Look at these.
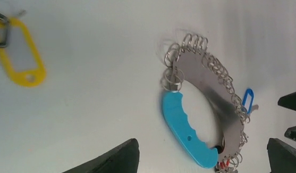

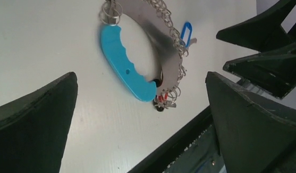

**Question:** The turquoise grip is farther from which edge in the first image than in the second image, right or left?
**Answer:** left

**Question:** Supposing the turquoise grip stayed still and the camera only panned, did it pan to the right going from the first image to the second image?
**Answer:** yes

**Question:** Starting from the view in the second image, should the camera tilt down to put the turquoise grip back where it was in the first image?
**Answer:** no

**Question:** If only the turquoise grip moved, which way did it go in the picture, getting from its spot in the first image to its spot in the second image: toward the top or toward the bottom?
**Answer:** toward the top

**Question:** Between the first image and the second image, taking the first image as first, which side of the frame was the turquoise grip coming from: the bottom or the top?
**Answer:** the bottom

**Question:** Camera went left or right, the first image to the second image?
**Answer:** right

